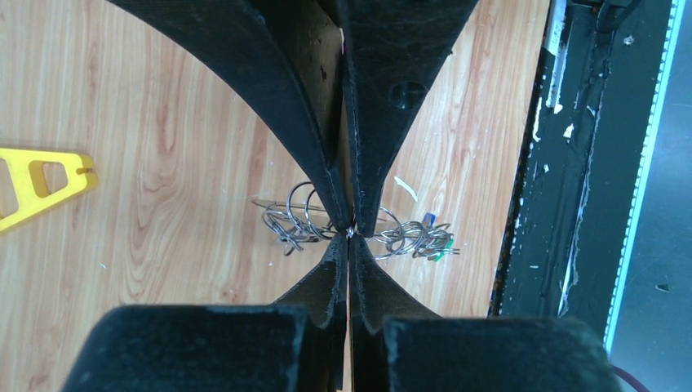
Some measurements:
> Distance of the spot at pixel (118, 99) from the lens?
353 millimetres
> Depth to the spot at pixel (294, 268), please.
370 millimetres
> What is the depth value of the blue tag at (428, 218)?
369 millimetres
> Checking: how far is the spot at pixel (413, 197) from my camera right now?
367 millimetres
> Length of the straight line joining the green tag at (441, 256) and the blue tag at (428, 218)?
42 millimetres
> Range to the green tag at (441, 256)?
372 millimetres
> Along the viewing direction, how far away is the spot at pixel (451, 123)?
362 millimetres
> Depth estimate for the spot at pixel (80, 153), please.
356 millimetres
